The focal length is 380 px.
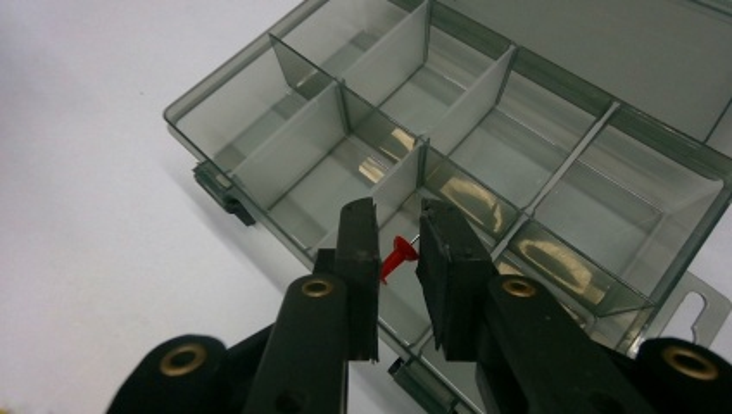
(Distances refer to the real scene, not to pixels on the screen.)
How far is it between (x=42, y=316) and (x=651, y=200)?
292mm

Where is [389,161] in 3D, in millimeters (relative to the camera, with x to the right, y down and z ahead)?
(12, -23, 192)

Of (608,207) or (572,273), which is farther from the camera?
(608,207)

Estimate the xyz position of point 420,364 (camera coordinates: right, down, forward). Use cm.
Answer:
(1.7, 5.0, 11.8)

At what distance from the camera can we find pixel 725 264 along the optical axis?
16.2 cm

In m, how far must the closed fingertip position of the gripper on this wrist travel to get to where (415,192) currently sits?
0.075

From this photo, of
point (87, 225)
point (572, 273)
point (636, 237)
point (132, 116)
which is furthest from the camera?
point (132, 116)

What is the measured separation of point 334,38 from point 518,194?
0.135m

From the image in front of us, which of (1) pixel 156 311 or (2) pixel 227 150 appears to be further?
(2) pixel 227 150

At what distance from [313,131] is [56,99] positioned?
0.180 metres

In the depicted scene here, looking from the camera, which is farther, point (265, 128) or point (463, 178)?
point (265, 128)

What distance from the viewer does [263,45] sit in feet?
0.600

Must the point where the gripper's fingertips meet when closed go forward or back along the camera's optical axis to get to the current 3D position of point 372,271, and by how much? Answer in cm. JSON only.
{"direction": "back", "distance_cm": 4.8}

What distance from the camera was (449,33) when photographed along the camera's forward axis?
7.30 inches

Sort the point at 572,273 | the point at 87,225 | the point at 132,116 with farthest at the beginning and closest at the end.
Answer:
the point at 132,116
the point at 87,225
the point at 572,273

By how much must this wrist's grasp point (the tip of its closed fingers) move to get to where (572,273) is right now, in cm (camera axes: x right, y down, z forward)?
(6.9, 1.9, 2.8)

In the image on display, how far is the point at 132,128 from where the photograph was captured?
0.217 metres

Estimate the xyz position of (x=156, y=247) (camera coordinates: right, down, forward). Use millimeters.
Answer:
(-104, 21, 186)

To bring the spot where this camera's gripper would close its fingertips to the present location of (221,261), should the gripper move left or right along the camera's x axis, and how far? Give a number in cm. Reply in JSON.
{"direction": "left", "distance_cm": 7.8}

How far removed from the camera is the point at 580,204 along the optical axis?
0.175m

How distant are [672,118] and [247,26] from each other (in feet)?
0.816

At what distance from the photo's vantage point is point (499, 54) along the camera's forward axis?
0.175 m

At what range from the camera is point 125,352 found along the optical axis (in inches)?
6.59

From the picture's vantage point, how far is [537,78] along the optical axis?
171mm

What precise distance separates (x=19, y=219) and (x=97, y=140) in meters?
0.057

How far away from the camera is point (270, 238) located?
18.3 centimetres

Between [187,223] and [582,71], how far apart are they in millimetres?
225
